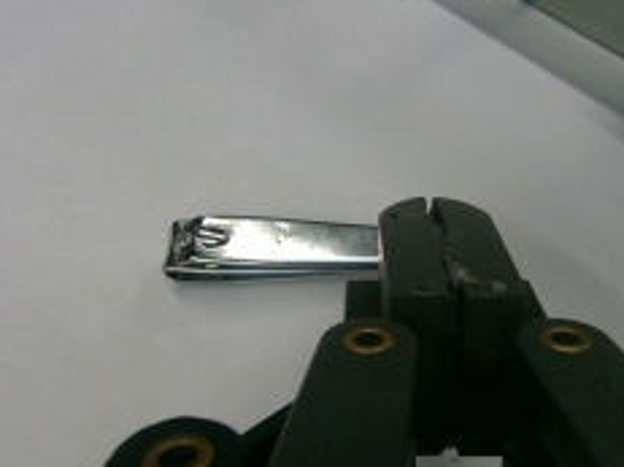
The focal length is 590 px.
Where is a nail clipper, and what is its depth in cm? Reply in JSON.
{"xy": [268, 249], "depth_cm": 12.2}
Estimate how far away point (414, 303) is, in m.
0.074
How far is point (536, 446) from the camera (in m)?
0.070
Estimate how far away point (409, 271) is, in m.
0.079
